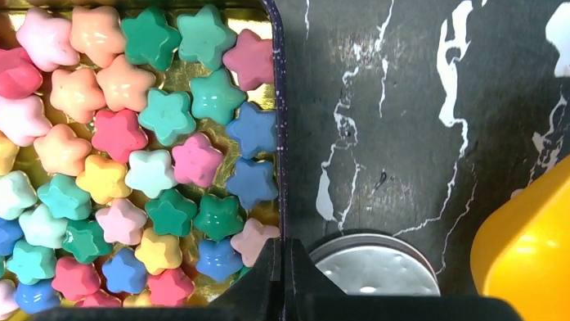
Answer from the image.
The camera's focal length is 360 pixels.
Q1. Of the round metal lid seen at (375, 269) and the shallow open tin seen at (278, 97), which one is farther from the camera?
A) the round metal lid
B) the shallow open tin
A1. A)

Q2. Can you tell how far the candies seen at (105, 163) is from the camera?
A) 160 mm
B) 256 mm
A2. A)

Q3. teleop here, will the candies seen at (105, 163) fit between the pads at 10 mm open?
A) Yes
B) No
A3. B)

